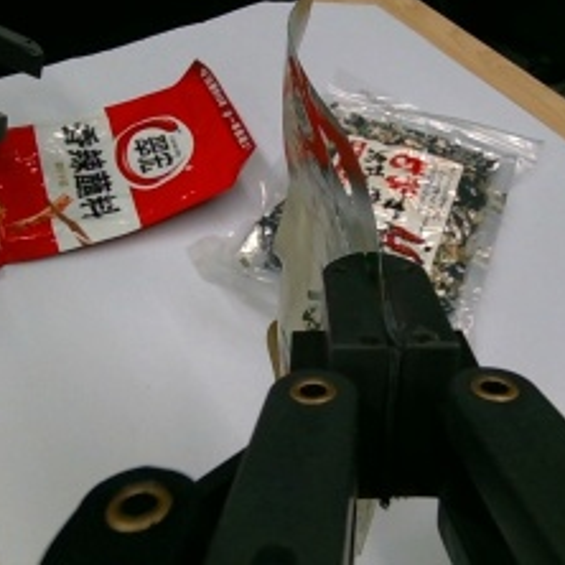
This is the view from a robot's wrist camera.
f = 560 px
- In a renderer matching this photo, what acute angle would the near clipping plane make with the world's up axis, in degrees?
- 55°.
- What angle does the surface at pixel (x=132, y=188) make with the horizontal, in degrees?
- 9°.
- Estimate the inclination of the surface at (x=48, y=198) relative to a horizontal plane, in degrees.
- 14°.
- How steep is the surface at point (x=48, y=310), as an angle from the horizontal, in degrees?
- 0°.
